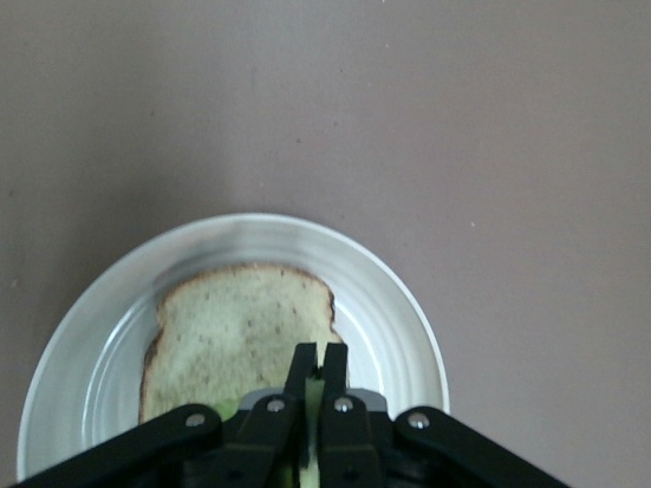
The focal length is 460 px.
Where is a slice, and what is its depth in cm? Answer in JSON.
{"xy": [234, 323], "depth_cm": 23.5}
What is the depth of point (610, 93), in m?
0.335
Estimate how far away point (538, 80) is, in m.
0.322
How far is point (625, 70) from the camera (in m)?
0.342
